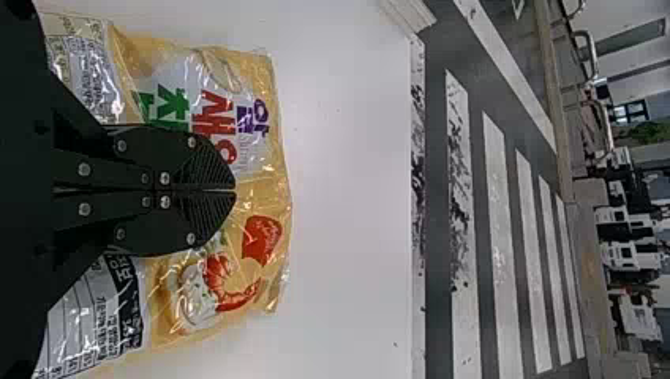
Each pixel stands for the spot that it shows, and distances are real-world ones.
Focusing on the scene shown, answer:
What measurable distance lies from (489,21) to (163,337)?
444.4 centimetres

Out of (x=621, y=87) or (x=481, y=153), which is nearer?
(x=481, y=153)

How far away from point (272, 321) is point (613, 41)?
12308 mm

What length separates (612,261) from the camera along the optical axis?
7.11m

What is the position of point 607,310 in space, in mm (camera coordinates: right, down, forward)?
(4678, 2146, 5956)

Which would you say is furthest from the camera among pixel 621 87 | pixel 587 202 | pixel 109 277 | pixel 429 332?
pixel 621 87

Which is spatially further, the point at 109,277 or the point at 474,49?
the point at 474,49

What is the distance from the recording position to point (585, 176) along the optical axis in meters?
5.63

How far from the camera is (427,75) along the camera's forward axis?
2351 millimetres

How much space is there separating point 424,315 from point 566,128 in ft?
18.27

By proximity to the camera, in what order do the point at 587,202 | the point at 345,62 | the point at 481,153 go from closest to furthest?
the point at 345,62 < the point at 481,153 < the point at 587,202

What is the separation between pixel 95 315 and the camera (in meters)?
0.18

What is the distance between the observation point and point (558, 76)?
19.652ft

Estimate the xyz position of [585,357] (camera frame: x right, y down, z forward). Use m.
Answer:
(3.421, 2.373, 4.749)

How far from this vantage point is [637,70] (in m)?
9.63

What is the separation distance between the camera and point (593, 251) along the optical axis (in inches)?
244.77

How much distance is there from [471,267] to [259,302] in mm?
2389

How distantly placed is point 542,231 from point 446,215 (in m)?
2.57

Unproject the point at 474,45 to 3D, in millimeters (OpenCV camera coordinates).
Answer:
(1285, -1370, 3263)

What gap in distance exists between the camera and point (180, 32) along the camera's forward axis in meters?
0.24

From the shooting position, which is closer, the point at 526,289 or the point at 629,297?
the point at 526,289

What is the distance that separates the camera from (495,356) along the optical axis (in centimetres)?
244.0

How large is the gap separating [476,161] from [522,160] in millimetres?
1471
